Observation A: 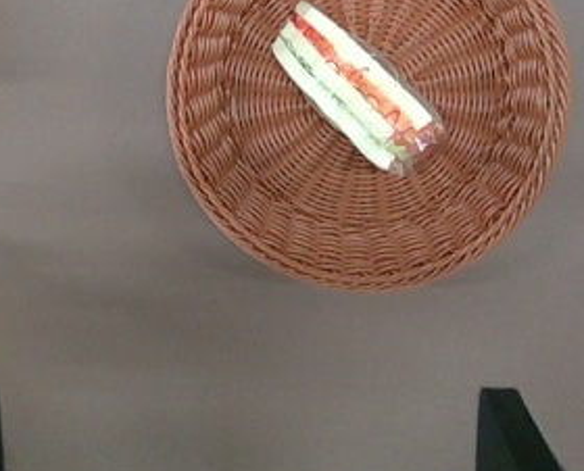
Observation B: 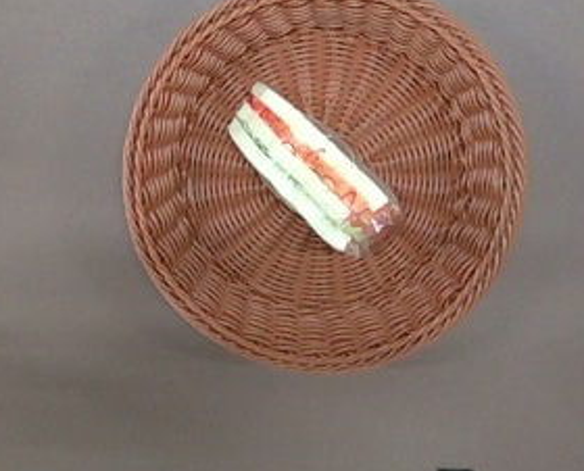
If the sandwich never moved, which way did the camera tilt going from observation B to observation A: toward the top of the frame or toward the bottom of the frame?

toward the bottom of the frame

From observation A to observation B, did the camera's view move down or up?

up

